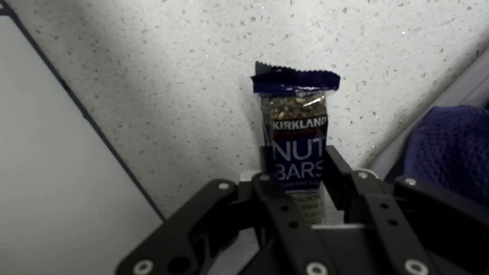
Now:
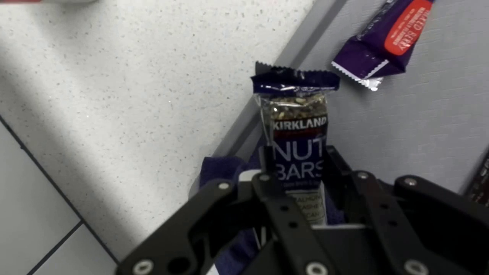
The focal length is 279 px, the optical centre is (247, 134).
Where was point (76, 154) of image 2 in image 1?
[174, 123]
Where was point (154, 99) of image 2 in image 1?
[335, 17]
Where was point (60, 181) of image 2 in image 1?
[140, 168]
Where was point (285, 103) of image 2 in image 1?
moved
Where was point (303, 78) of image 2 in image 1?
moved
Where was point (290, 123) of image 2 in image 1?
moved
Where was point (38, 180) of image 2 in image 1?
[110, 167]
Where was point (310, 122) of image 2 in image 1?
moved
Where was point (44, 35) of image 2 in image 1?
out of view
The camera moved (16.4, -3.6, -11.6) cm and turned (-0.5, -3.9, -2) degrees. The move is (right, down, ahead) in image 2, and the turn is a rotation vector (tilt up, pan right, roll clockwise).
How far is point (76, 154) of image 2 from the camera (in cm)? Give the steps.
Match in image 1: (174, 123)
Lens distortion: small
Corrected for the turn = (174, 123) rotated by (0.5, 3.9, 2) degrees = (194, 119)
Disparity in x = 194 - 76 = 118 px
Pixels from centre = 194 - 247 = -53 px
Depth = (focal length * move right - pixels from centre * move ahead) / disparity = (279 * 16.4 - (-53) * (-11.6)) / 118 = (4575.6 - 614.8) / 118 = 3960.8 / 118 = 33.6 cm
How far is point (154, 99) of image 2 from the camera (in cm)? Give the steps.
Match in image 1: (335, 17)
Lens distortion: small
Corrected for the turn = (335, 17) rotated by (0.5, 3.9, 2) degrees = (361, 15)
Disparity in x = 361 - 154 = 207 px
Pixels from centre = 361 - 247 = 114 px
Depth = (focal length * move right - pixels from centre * move ahead) / disparity = (279 * 16.4 - 114 * (-11.6)) / 207 = (4575.6 - (-1322.4)) / 207 = 5898 / 207 = 28.5 cm
